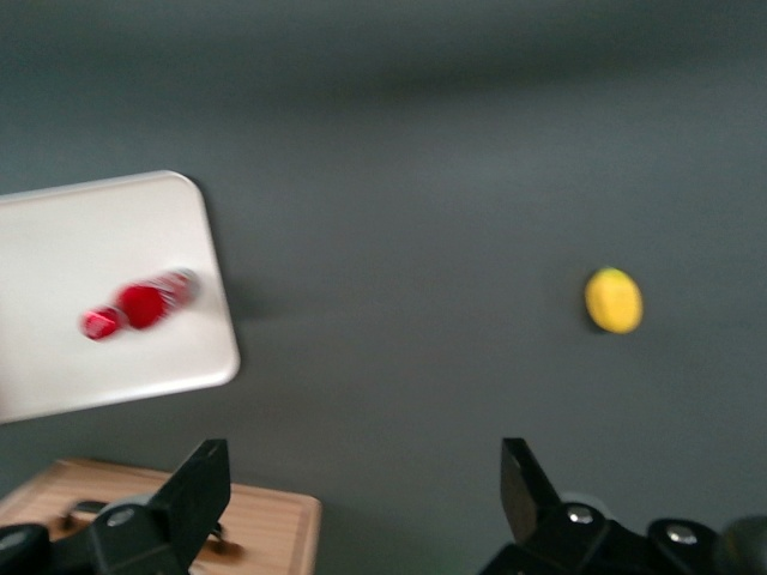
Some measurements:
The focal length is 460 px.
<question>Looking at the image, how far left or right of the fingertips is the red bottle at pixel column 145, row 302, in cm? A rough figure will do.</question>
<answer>23 cm to the left or so.</answer>
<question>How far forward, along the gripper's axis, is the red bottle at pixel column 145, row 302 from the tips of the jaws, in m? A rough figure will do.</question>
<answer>0.30 m along the approach axis.</answer>
